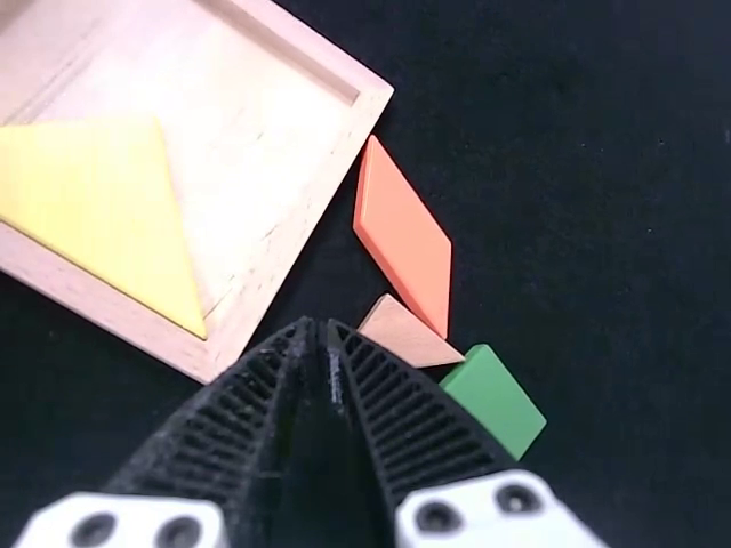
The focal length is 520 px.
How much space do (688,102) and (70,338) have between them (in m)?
0.293

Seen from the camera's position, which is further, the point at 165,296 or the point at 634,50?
the point at 634,50

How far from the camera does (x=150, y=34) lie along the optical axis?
0.171 m

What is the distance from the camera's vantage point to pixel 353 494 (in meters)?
0.158

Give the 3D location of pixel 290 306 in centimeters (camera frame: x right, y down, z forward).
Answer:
(-2.2, 1.3, 16.6)

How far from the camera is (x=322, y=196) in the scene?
0.564ft

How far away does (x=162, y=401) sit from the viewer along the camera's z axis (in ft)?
0.480

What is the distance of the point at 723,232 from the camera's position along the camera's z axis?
0.247 metres

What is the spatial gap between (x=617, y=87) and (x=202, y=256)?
0.686ft

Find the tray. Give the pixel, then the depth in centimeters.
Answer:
[270, 126], 17.7 centimeters

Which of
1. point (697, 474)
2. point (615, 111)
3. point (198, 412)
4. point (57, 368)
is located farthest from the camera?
point (615, 111)

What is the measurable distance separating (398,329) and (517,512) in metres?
0.092

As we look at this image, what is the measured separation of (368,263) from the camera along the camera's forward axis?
0.179m

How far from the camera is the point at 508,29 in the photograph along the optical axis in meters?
0.233

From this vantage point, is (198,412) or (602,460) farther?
(602,460)

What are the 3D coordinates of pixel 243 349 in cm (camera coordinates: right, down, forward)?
(-3.5, 2.6, 15.8)

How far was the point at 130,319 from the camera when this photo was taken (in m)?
0.143

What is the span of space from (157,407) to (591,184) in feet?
0.626
